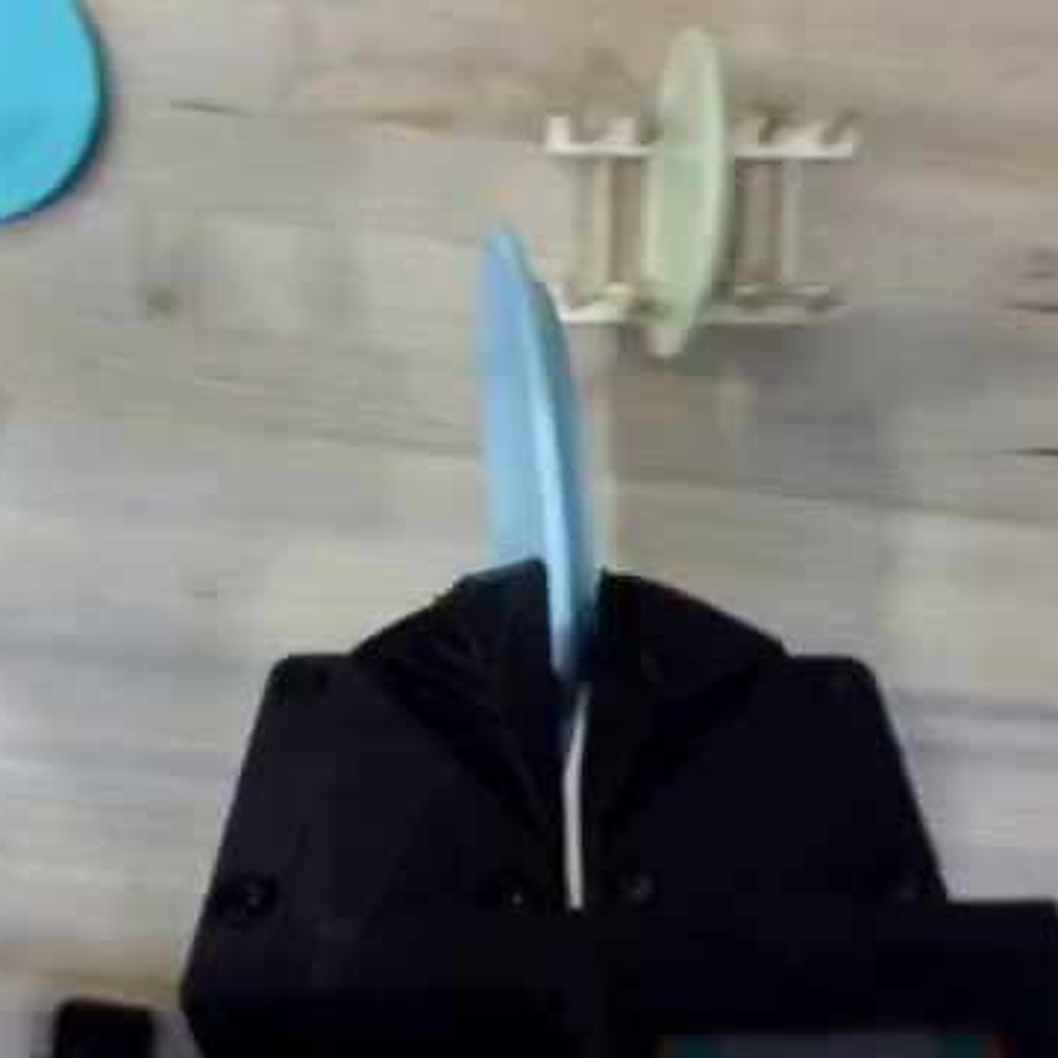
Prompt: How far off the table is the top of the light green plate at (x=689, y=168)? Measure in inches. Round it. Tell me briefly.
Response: It reaches 5 inches.

